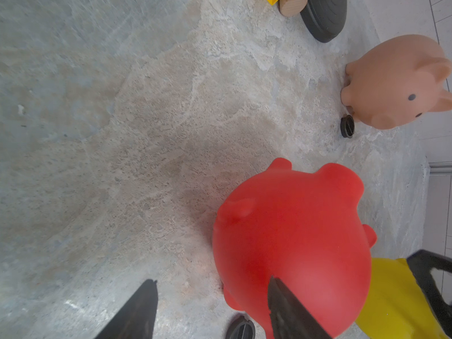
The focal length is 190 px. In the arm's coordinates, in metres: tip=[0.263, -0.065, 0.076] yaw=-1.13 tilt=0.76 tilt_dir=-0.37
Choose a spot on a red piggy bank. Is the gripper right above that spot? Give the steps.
Red piggy bank: pixel (290, 231)
Where the gripper would land: (166, 248)
Offset right in the picture ~ 0.040 m
Offset up in the picture ~ 0.022 m
Picture right, in the arm's axes = (cos(yaw), sin(yaw)) = (cos(-1.13), sin(-1.13)) = (0.427, -0.904)
Picture up, in the arm's axes = (-sin(yaw), cos(yaw)) = (0.904, 0.427)
Move = offset right * picture right + offset up * picture up = 0.040 * (0.427, -0.904) + 0.022 * (0.904, 0.427) = (0.037, -0.027) m
Target = tip + move = (0.263, -0.065) + (0.037, -0.027) = (0.300, -0.092) m
Distance to move = sqrt(0.037**2 + (-0.027)**2) = 0.046 m
Lined up (within 0.02 m)? 0.046 >= 0.02, so no
